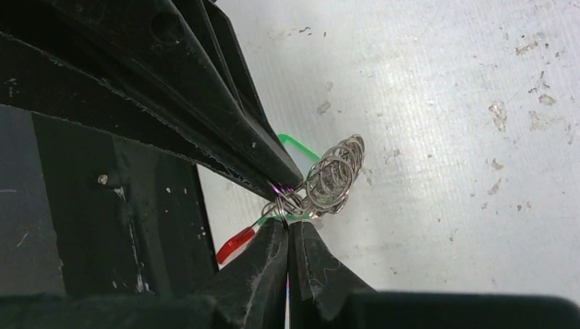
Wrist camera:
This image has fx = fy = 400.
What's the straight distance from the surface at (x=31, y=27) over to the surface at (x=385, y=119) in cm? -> 23.7 centimeters
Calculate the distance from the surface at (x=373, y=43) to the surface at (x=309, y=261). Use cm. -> 23.7 centimeters
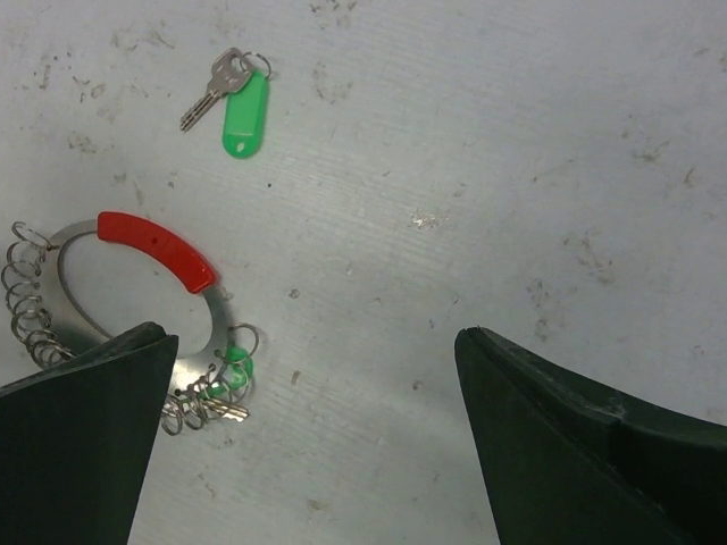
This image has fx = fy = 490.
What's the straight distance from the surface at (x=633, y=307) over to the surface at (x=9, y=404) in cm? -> 24.0 centimeters
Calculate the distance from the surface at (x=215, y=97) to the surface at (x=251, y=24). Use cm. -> 4.5 centimeters
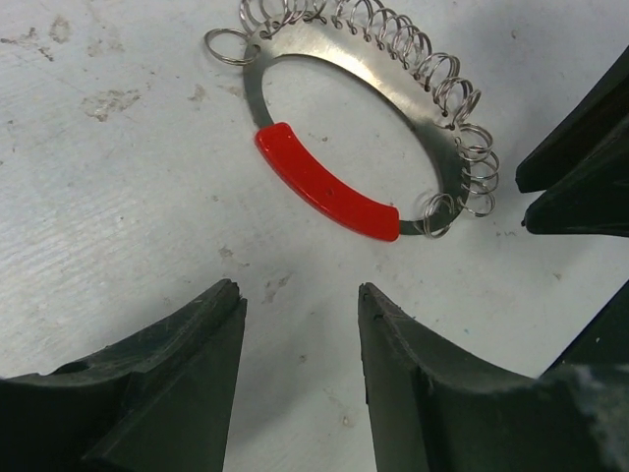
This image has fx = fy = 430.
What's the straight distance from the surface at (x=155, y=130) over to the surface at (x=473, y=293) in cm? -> 17.5 centimeters
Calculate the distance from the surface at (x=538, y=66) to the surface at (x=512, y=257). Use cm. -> 12.5 centimeters
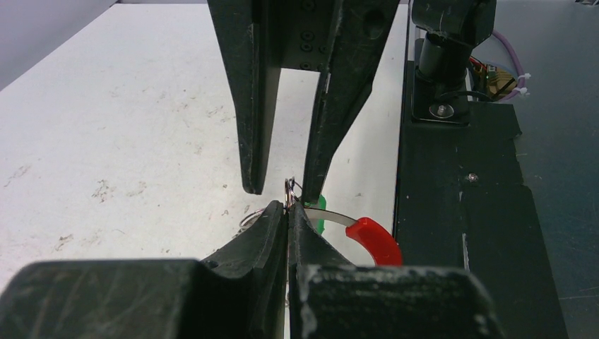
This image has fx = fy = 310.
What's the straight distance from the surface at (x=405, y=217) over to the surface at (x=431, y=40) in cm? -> 23.8 centimeters
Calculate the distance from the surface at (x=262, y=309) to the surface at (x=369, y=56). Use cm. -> 9.5 centimeters
